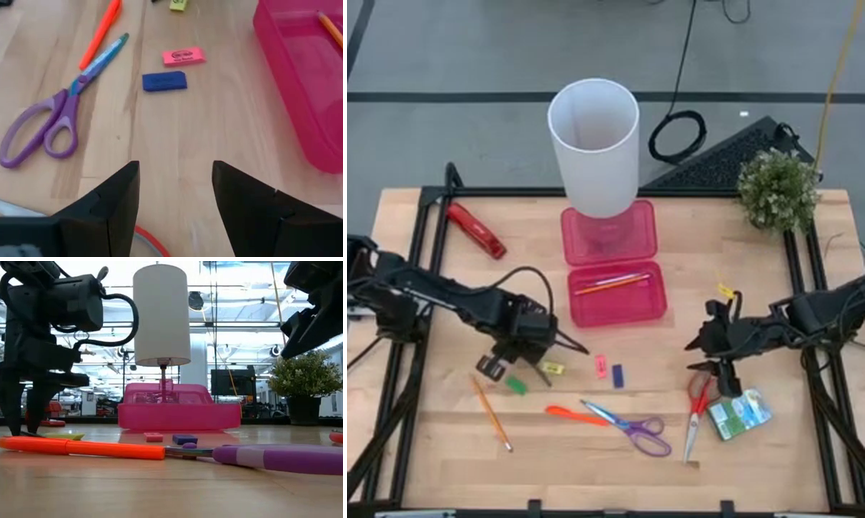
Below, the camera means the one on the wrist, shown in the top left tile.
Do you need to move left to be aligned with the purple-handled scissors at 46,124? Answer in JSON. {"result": true}
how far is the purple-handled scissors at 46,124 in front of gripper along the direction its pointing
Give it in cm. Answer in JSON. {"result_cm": 13.4}
